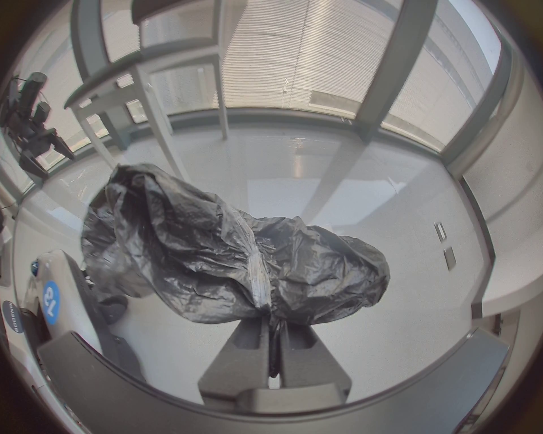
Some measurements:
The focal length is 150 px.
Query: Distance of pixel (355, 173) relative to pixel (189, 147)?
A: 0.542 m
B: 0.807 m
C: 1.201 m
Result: B
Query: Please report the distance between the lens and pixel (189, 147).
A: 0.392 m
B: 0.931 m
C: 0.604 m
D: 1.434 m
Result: C
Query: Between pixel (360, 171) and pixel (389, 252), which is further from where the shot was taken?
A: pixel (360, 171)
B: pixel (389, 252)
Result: A
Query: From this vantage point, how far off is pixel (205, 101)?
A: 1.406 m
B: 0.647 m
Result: B
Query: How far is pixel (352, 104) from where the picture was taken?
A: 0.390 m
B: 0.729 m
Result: B
